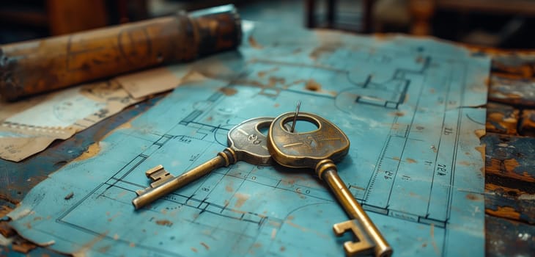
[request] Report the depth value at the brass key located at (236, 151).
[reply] About 27.2 centimeters.
